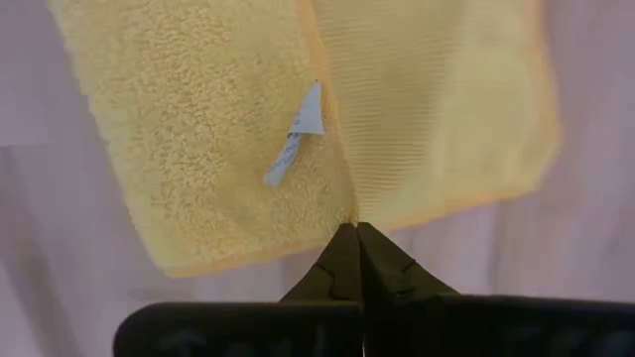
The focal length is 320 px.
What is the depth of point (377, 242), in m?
0.09
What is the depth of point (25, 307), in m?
0.16
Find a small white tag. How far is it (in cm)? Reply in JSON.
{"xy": [308, 122], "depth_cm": 13.4}
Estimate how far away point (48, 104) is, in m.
0.13
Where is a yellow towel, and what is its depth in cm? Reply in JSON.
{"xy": [199, 68], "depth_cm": 12.6}
